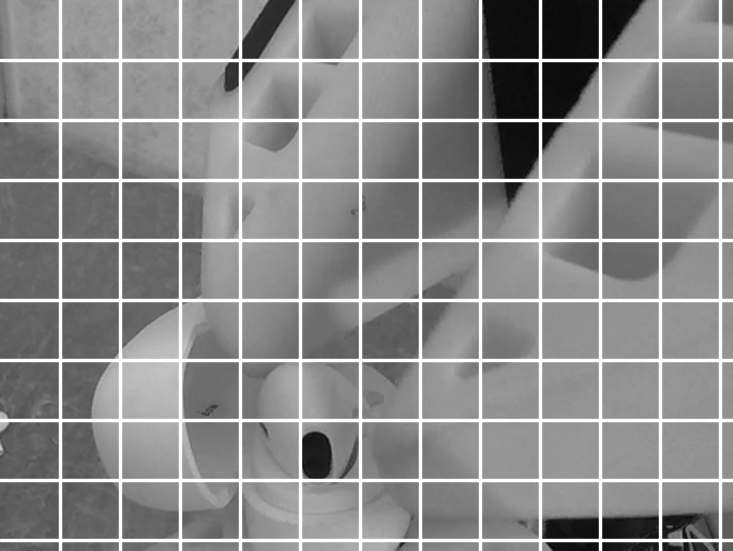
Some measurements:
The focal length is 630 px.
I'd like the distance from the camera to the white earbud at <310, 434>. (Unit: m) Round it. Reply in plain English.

0.07 meters or so.

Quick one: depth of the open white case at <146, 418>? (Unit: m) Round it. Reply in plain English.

About 0.07 meters from the camera.

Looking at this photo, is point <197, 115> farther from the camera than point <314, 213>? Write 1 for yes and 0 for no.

1

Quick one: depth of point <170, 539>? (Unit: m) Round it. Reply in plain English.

Roughly 0.07 meters.

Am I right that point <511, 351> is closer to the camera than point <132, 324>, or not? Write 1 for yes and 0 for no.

1

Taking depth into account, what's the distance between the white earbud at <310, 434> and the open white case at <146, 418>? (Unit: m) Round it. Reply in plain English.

Roughly 0.02 meters in a straight line.

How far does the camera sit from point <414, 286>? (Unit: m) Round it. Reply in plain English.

About 0.10 meters.

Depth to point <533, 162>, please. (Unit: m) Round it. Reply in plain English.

Estimated at 0.11 meters.

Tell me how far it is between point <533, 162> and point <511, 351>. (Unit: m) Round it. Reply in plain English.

Approximately 0.07 meters.

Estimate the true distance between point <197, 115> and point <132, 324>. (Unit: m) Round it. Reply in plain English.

approx 0.32 meters

